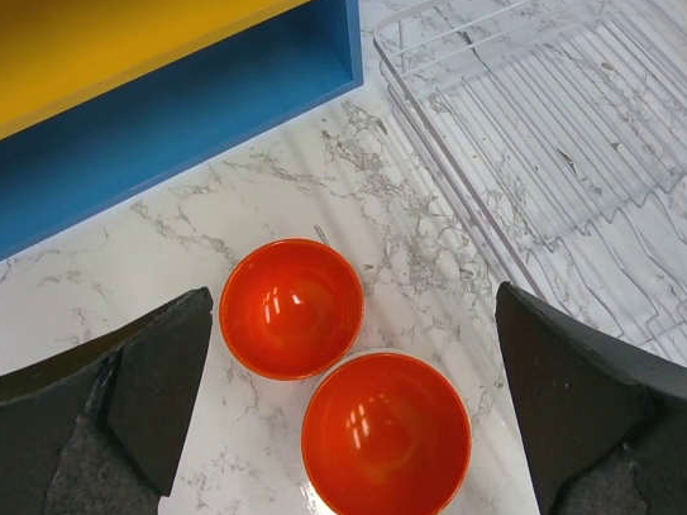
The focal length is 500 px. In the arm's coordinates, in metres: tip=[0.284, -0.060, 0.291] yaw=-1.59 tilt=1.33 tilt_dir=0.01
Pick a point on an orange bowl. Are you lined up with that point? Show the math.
Orange bowl: pixel (385, 427)
Going straight down, the gripper lands at: (382, 401)
Offset right in the picture ≈ 0.001 m
Offset up in the picture ≈ -0.018 m
Picture right, in the arm's axes = (cos(yaw), sin(yaw)) = (cos(-1.59), sin(-1.59)) = (-0.019, -1.000)
Picture up, in the arm's axes = (-sin(yaw), cos(yaw)) = (1.000, -0.019)
Move = offset right × picture right + offset up × picture up = 0.001 × (-0.019, -1.000) + (-0.018) × (1.000, -0.019) = (-0.018, -0.001) m
Goal = tip + move = (0.284, -0.060) + (-0.018, -0.001) = (0.266, -0.061) m
Distance to move = √((-0.018)² + (-0.001)²) = 0.018 m
Lined up (within 0.02 m)? 0.018 < 0.02, so yes
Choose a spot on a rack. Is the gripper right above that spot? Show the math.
Rack: pixel (576, 106)
Going straight down, the gripper lands at: (382, 401)
Offset right in the picture ≈ 0.203 m
Offset up in the picture ≈ 0.291 m
Picture right, in the arm's axes = (cos(yaw), sin(yaw)) = (cos(-1.59), sin(-1.59)) = (-0.019, -1.000)
Picture up, in the arm's axes = (-sin(yaw), cos(yaw)) = (1.000, -0.019)
Move = offset right × picture right + offset up × picture up = 0.203 × (-0.019, -1.000) + 0.291 × (1.000, -0.019) = (0.287, -0.209) m
Goal = tip + move = (0.284, -0.060) + (0.287, -0.209) = (0.571, -0.269) m
Distance to move = √(0.287² + (-0.209)²) = 0.355 m
Lined up (within 0.02 m)? 0.355 ≥ 0.02, so no
